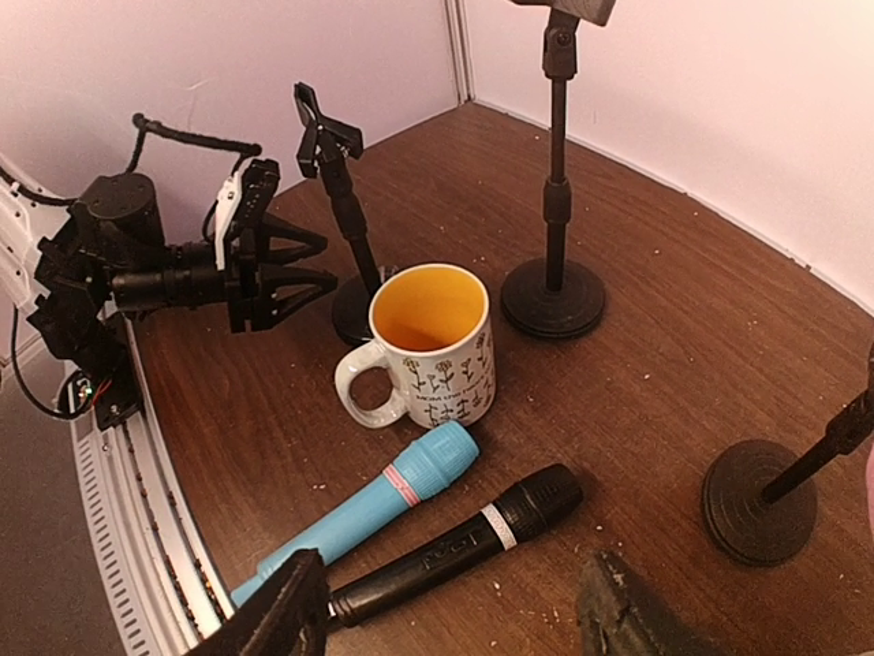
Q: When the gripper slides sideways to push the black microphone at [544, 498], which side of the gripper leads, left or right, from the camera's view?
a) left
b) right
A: b
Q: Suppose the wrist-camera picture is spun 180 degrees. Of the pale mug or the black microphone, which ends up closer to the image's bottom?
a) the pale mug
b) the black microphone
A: a
